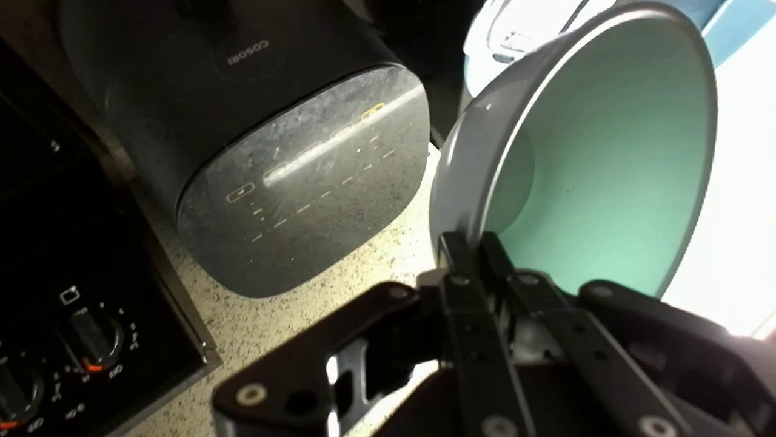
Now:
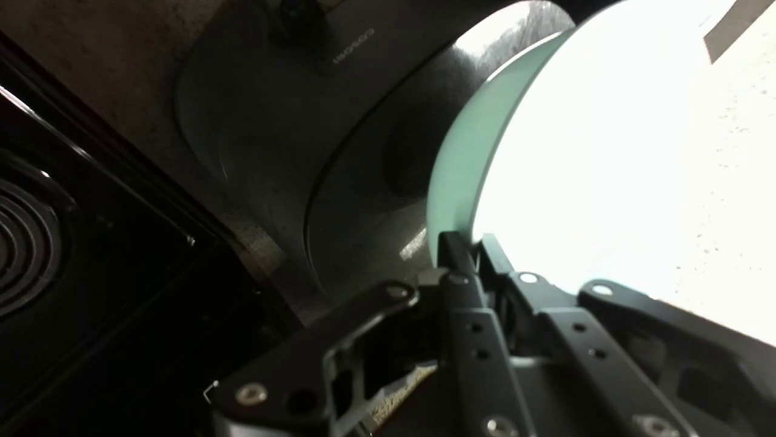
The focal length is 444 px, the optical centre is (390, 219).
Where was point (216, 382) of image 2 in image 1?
[73, 285]
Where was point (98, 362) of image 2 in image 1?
out of view
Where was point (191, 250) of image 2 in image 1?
[54, 154]
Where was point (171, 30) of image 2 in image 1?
out of view
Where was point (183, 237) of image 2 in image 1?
[48, 142]
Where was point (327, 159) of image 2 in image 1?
[208, 156]
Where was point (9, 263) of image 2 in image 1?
out of view
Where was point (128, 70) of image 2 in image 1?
out of view
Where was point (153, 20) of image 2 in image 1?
out of view
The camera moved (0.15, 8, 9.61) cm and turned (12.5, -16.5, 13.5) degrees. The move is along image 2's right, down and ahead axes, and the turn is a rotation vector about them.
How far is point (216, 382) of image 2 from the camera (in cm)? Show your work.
Match in image 1: (73, 285)
Lens distortion: small
Corrected for the turn = (73, 285) rotated by (-12.5, 16.5, -13.5) degrees = (254, 426)
Parallax in y = 426 - 382 = 44 px
Pixels from centre = 426 - 219 = 207 px
Depth = (focal length * move down - pixels from centre * move ahead) / parallax = (444 * 8 - 207 * 9.61) / 44 = (3552 - 1989.27) / 44 = 1562.73 / 44 = 35.5 cm
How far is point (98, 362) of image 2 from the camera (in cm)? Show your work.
Match in image 1: out of view, so can't triangulate
Depth by eye ≈ 44.0 cm
